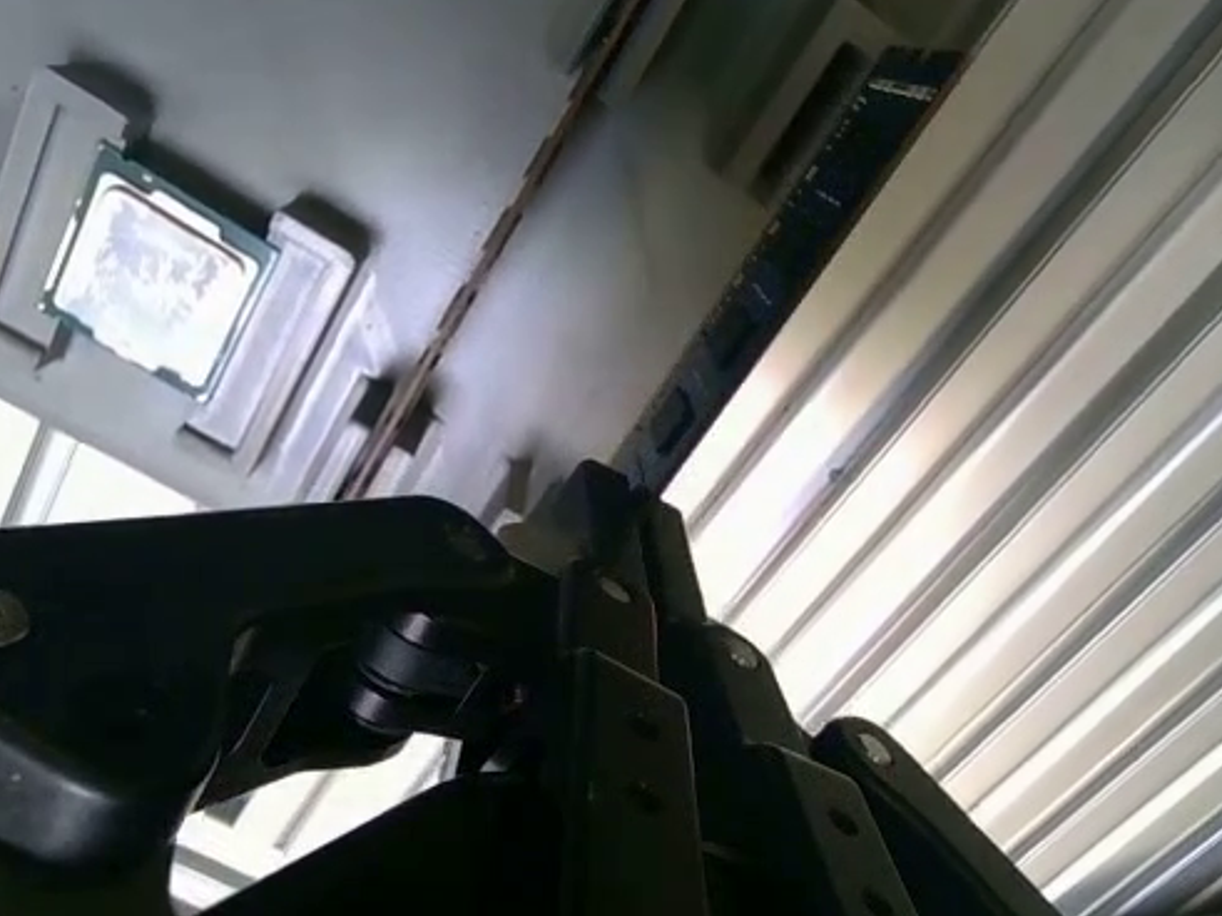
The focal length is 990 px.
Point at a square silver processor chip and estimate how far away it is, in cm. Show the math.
Position in the image: (153, 277)
Edge pixels: (71, 231), (244, 318)
Span in pixels = sqrt((244 - 71)^2 + (318 - 231)^2) = 194 px
Actual span: about 3.6 cm
Depth = focal length * actual span / span in pixels = 990 * 3.6 / 194 = 18.4 cm
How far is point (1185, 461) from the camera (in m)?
0.228
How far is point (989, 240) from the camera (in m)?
0.205
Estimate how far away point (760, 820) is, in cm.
9.1
